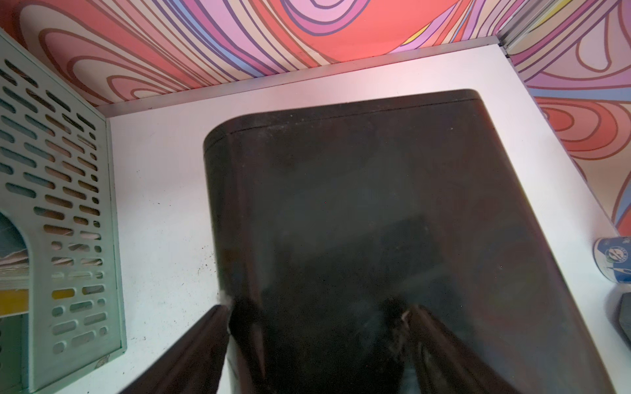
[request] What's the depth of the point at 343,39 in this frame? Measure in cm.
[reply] Roughly 35.7 cm.
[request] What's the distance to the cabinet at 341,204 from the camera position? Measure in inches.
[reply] Roughly 4.1 in.
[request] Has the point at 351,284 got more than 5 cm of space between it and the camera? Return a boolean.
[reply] True
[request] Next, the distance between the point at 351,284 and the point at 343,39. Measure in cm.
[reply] Roughly 37.9 cm.
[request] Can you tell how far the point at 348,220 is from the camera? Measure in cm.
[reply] Roughly 10.2 cm.
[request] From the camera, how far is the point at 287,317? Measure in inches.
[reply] Roughly 3.3 in.
